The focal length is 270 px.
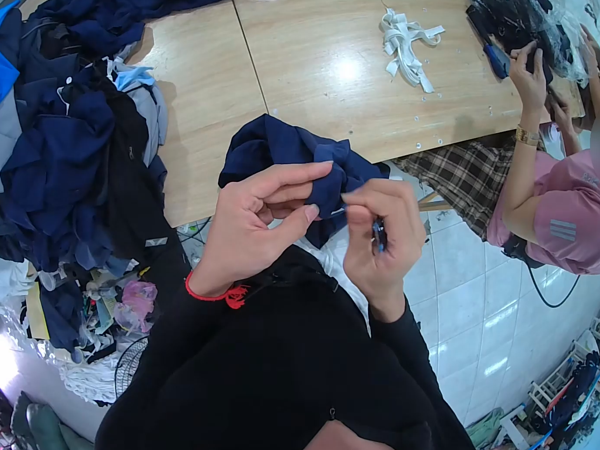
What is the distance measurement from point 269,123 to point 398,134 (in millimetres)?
279

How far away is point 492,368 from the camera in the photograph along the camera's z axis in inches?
66.96

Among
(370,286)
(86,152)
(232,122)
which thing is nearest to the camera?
(370,286)

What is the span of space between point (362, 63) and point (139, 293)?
1.029m

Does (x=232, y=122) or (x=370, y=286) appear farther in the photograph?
(x=232, y=122)

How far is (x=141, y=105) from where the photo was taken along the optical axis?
0.411m

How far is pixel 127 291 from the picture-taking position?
850 mm

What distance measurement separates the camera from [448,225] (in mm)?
1407

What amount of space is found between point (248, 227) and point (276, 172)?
0.057 metres

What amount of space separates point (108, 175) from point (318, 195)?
396mm

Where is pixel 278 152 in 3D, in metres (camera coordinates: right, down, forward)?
(-0.033, -0.113, 0.409)

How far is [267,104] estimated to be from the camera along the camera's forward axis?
0.491m

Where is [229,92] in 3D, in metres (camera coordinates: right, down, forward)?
(-0.141, -0.271, 0.486)

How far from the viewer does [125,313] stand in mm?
825

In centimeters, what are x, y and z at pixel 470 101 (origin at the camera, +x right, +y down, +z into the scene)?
(42.6, -29.3, 50.6)

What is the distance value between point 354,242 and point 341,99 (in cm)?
36.9

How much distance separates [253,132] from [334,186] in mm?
244

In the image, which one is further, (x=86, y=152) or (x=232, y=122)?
(x=232, y=122)

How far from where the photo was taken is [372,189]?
0.796ft

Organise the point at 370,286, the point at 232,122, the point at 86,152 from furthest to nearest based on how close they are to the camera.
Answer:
the point at 232,122
the point at 86,152
the point at 370,286

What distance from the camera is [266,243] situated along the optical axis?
0.241 m

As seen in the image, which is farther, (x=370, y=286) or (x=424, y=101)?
(x=424, y=101)

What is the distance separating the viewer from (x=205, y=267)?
0.257 m
